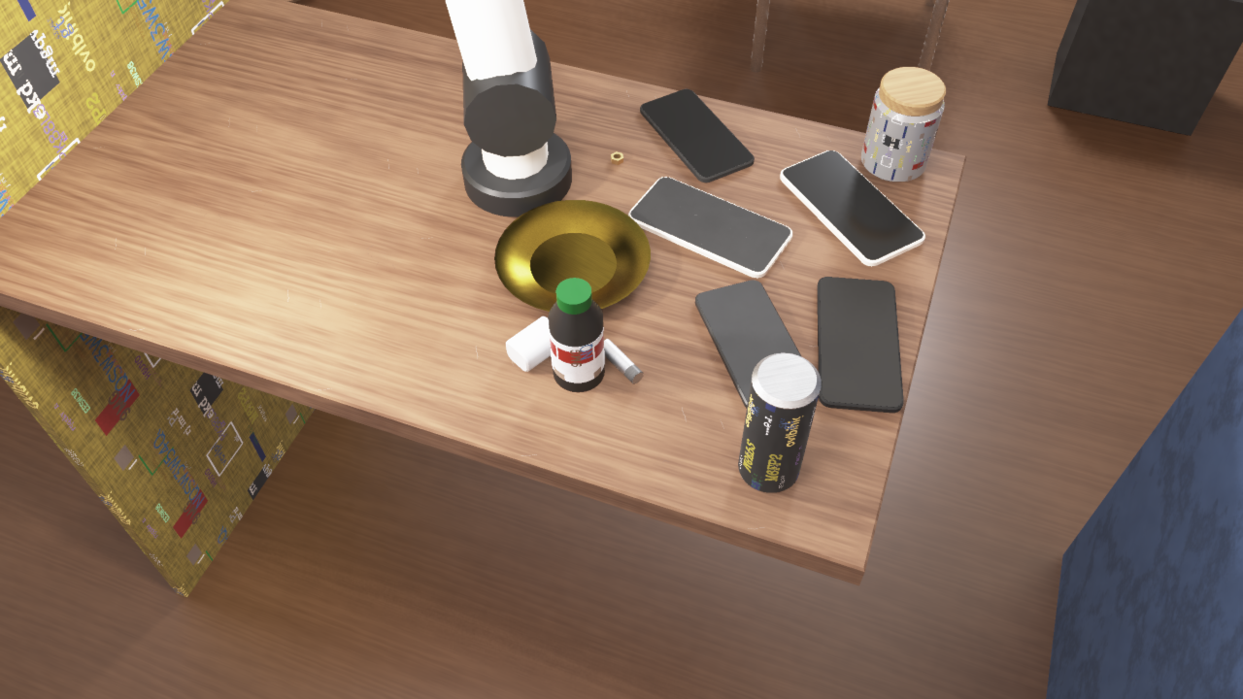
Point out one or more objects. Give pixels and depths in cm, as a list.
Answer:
- phone (858, 345): 96.2 cm

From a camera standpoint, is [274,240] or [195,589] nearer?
[274,240]

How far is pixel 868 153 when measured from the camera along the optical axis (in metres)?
1.102

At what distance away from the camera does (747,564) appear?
1.651m

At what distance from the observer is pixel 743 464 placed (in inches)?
34.00

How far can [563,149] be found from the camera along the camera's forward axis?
1.094m

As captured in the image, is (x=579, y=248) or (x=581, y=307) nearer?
(x=581, y=307)

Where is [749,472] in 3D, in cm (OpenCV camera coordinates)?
(10.7, 10.3, 86.0)

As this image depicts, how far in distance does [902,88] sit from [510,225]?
42.4 centimetres

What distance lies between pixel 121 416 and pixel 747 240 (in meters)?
0.870

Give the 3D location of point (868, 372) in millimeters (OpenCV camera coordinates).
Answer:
(228, 21, 943)

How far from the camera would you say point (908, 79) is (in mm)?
1053

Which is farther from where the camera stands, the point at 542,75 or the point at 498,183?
the point at 498,183

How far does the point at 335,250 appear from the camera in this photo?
1.053 m

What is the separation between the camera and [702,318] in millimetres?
990

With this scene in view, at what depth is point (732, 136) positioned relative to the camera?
1.147 metres

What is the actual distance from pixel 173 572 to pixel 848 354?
44.68 inches

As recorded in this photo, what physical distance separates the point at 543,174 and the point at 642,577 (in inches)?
31.36
